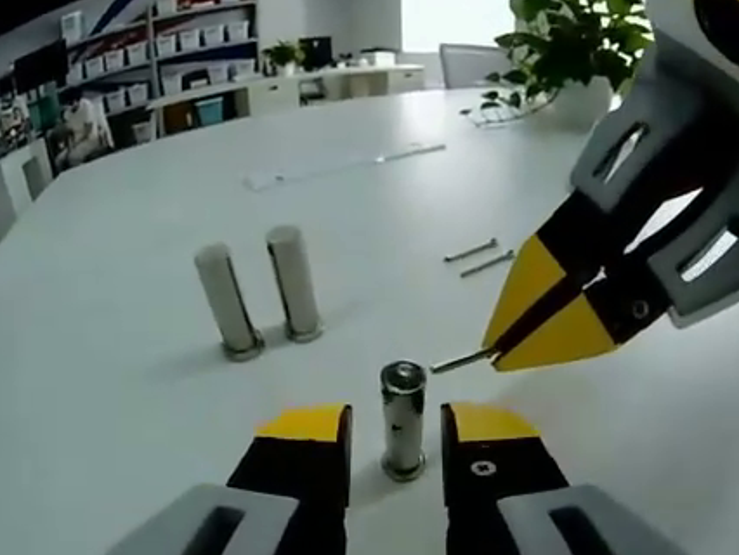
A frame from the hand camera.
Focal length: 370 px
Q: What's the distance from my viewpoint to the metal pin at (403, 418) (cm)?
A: The camera is 11.1 centimetres from the metal pin at (403, 418).
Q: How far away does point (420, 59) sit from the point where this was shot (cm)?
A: 376.9 centimetres, roughly.
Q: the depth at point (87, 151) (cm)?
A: Estimated at 283.7 centimetres.
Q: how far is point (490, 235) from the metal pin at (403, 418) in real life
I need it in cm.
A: My estimate is 22.4 centimetres.
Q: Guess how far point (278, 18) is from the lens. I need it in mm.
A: Approximately 4213 millimetres.
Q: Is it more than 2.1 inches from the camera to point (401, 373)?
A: Yes
